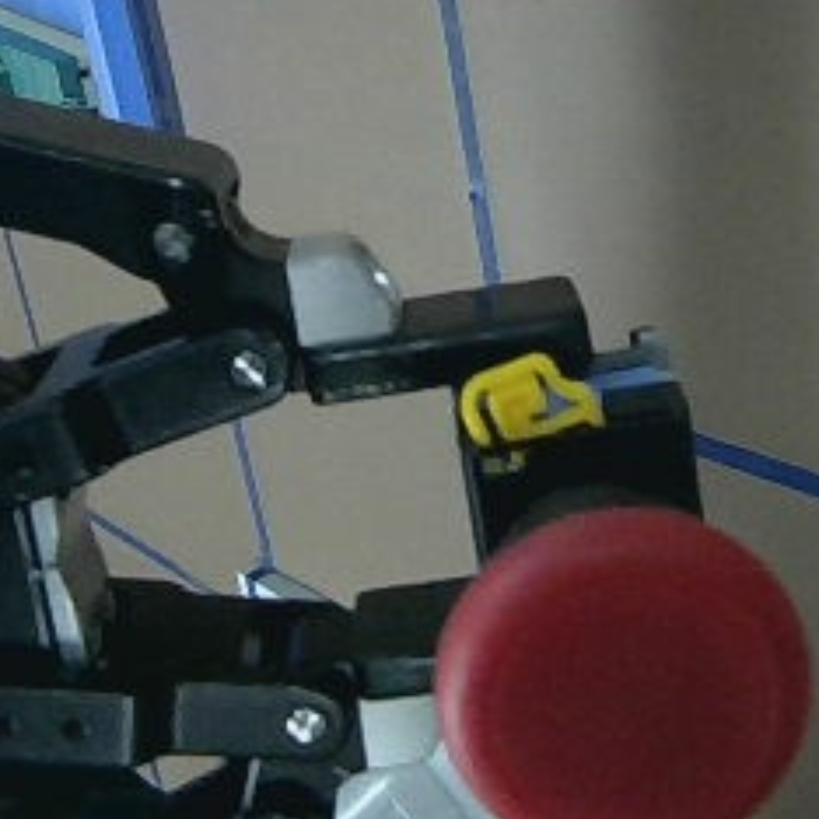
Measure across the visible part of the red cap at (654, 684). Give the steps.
True span ≈ 3.9 cm
Edge pixels: (435, 684), (810, 684)
Span in pixels = 810 - 435 = 375 px
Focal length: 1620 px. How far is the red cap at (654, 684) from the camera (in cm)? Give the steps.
Distance = focal length · true span / span in pixels = 1620 · 3.9 / 375 = 16.8 cm
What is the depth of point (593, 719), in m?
0.17
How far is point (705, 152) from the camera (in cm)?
54.1
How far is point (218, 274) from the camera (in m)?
0.21
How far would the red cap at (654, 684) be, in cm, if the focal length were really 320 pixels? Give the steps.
Distance = focal length · true span / span in pixels = 320 · 3.9 / 375 = 3.3 cm
